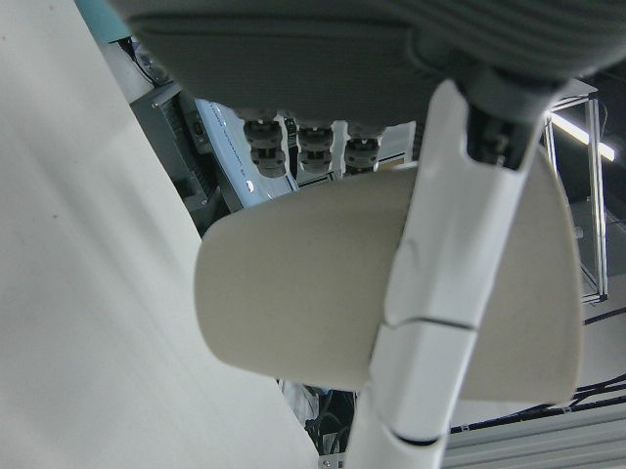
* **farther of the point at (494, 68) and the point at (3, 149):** the point at (3, 149)
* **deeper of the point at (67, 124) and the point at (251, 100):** the point at (67, 124)
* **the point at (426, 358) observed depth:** 8.4 cm
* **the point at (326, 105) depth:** 9.1 cm
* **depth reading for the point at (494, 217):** 7.6 cm
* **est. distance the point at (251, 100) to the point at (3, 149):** 19.4 cm
